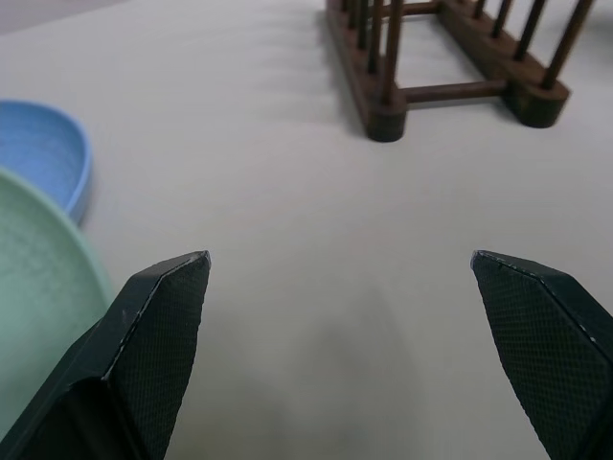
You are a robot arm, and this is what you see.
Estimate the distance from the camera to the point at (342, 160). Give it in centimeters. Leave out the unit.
20.6

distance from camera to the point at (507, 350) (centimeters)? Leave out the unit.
8.7

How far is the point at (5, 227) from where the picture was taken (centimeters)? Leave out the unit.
13.3

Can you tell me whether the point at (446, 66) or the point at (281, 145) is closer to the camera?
point at (281, 145)

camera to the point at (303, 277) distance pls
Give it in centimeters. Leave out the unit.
15.2

